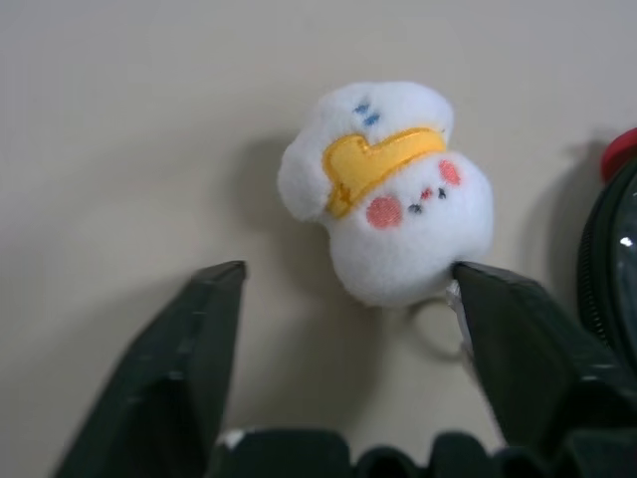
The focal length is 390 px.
Operator: How far is the small white plush charm at pixel (393, 188) from point (554, 221)? Roughly is fine.
Robot: Approximately 0.08m.
Operator: In this picture, how far from the camera is point (272, 275)? Roughly is fine.
Robot: I'd estimate 0.12m.
Operator: How much further from the lens than the small white plush charm at pixel (393, 188) is point (189, 195)? Roughly is fine.
Robot: About 0.02m further away.
